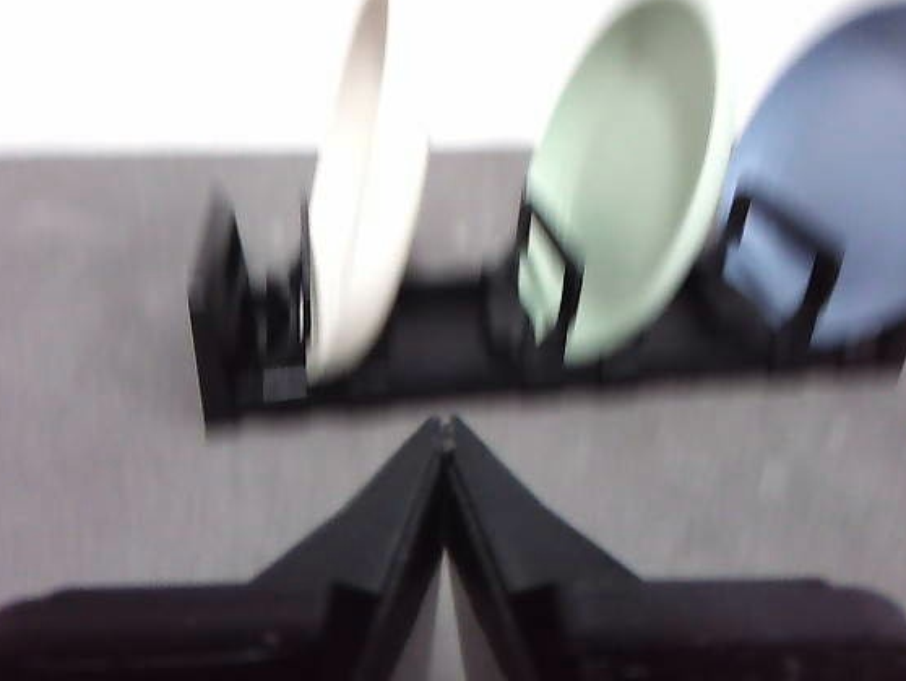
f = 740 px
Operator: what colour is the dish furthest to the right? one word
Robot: blue
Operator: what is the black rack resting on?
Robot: a grey, fabric-like surface
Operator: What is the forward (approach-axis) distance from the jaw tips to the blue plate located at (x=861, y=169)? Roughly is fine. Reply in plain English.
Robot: About 347 millimetres along the axis.
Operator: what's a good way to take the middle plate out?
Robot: pinch it by the exposed top rim and lift it straight up so it doesn't knock its neighbours.
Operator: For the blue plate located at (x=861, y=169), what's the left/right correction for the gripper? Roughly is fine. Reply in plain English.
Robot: Should be 255 millimetres right.
